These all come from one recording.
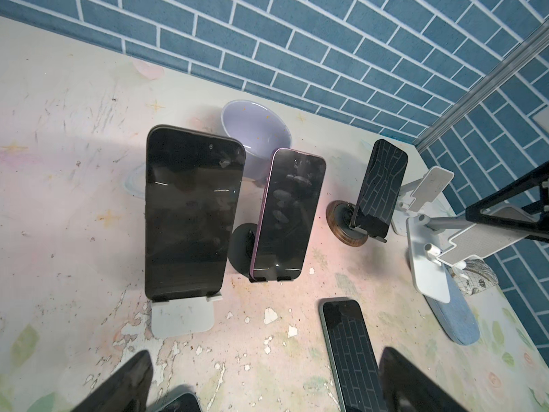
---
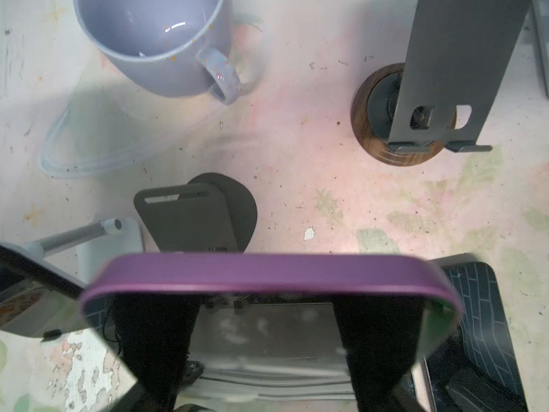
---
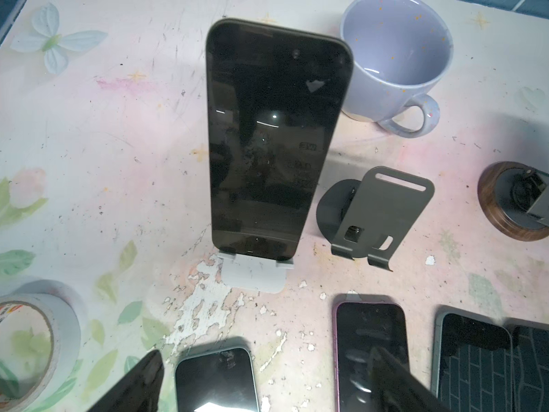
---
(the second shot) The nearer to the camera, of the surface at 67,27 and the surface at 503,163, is the surface at 503,163.
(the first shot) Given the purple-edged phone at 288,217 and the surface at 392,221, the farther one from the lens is the surface at 392,221.
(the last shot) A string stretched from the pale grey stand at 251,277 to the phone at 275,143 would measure 5.5 inches.
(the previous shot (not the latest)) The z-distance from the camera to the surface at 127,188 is 9.2 inches.
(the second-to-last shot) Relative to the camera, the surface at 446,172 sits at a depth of 8.9 inches.
